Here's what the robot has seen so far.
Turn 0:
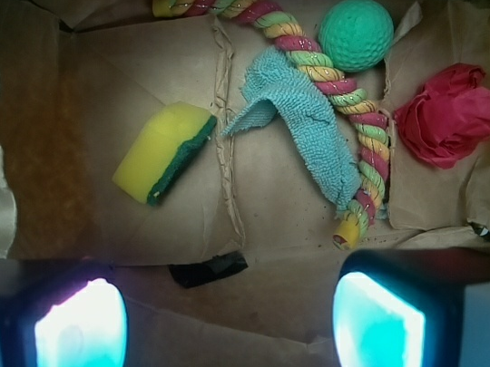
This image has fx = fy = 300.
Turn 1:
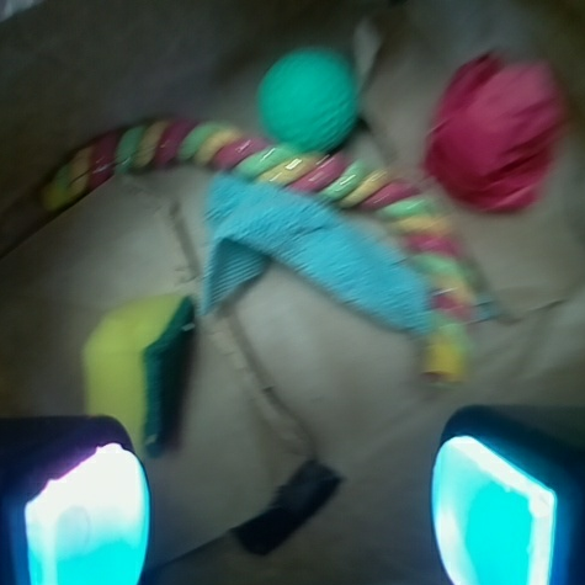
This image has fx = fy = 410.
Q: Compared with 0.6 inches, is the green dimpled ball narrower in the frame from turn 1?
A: No.
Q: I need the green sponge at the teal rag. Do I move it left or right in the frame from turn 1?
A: right
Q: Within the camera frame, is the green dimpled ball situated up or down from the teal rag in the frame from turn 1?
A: up
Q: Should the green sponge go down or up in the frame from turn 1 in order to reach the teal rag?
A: up
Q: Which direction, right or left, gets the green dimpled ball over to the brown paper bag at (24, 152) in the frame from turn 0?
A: left
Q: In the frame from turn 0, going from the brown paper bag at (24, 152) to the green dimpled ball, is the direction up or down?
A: up
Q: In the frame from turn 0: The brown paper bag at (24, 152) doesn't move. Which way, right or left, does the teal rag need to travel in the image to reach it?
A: left
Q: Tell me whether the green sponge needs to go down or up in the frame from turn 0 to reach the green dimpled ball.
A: up
